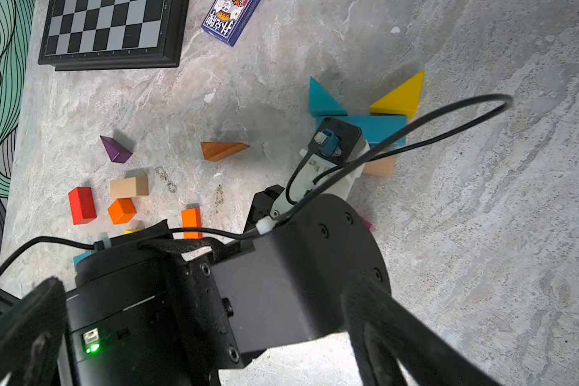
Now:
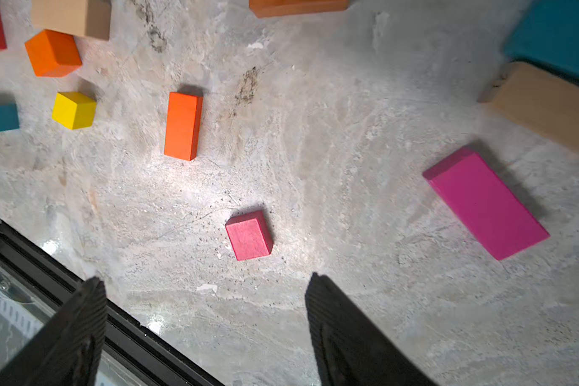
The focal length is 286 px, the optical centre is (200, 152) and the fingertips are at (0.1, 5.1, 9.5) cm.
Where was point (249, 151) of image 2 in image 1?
[230, 230]
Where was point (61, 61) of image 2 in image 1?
[126, 212]
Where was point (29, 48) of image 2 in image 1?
[109, 211]
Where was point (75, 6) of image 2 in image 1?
[130, 183]
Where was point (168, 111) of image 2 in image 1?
[182, 222]
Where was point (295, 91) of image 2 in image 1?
[242, 189]
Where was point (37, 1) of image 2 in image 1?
[113, 187]
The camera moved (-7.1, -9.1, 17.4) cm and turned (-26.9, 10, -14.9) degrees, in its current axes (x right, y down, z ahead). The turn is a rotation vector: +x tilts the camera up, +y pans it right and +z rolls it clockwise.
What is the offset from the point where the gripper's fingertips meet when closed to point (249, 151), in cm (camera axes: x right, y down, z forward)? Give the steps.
Same point in image 1: (230, 230)
Lens distortion: small
Without the rotation = (230, 230) rotated by (26.9, -10, 14.9) degrees = (176, 93)
Shift in x = 176 − 249 = -73 px
Pixels from centre = 176 − 200 = -24 px
Depth = (focal length × move right − pixels from centre × move ahead) / shift = (286 × (-7.1) − (-24) × 17.4) / (-73) = (-2030.6 − (-417.6)) / (-73) = -1613 / (-73) = 22.1 cm
Right of the camera = (x − centre x) × depth / focal length = (249 − 200) × 22.1 / 286 = 3.8 cm
Down from the camera = (y − centre y) × depth / focal length = (151 − 152) × 22.1 / 286 = -0.1 cm
From the fingertips = (right, down, depth) − fingertips = (3.8, -0.1, 22.1) − (0.1, 5.1, 9.5) = (3.7, -5.2, 12.6) cm
Would closing now pinch that exact spot? no
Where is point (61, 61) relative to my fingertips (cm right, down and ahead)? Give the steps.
Same point in image 1: (126, 212)
Lens distortion: small, but non-square pixels can throw off triangulation
Depth by eye ≈ 25.1 cm
Right of the camera ≈ -12.3 cm
Down from the camera ≈ -7.4 cm
From the fingertips = (right, down, depth) − fingertips = (-12.3, -7.4, 25.1) − (0.1, 5.1, 9.5) = (-12.4, -12.5, 15.6) cm
Would closing now pinch that exact spot? no
